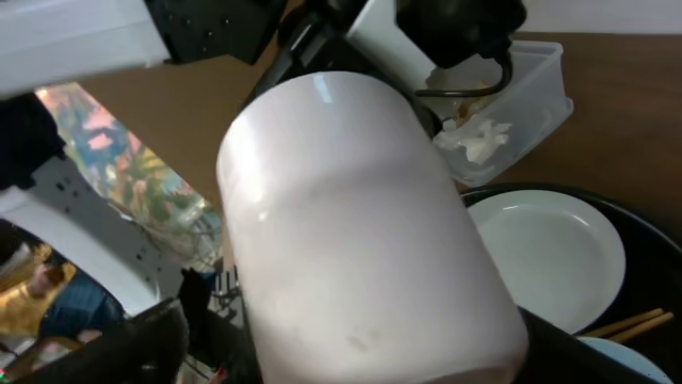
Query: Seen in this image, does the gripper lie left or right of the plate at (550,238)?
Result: Left
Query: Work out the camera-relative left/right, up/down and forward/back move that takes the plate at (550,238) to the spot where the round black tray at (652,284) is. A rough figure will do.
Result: 4 cm to the right, 3 cm down, 8 cm back
